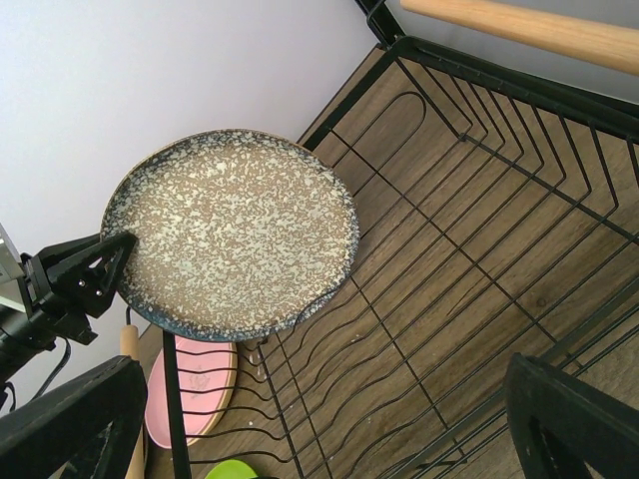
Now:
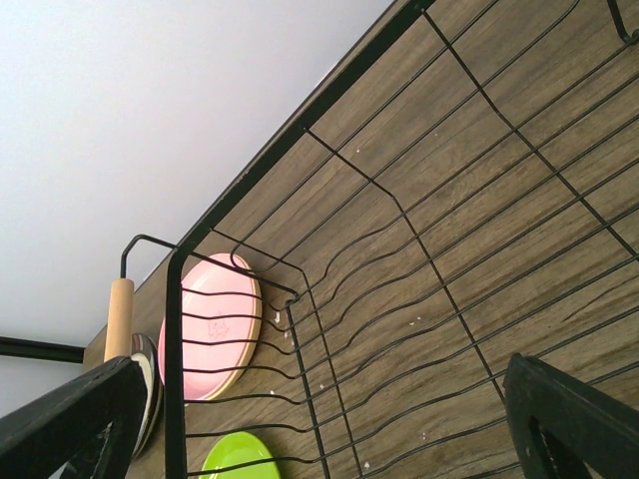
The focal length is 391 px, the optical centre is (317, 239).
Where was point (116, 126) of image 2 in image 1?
hidden
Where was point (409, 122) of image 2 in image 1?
hidden
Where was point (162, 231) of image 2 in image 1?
hidden
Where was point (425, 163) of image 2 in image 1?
hidden
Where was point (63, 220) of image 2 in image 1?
hidden
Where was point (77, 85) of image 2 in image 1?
[76, 187]
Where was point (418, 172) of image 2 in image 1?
hidden
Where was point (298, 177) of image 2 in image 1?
hidden
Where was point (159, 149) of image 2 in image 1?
hidden
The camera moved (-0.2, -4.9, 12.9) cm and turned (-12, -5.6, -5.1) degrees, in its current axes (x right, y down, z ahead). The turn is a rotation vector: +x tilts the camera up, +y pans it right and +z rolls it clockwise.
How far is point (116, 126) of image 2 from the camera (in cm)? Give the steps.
Same point in image 1: hidden, so can't triangulate
Depth by eye ≈ 57.7 cm
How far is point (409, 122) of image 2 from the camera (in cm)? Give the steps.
Same point in image 1: hidden, so can't triangulate
Depth by eye ≈ 42.9 cm
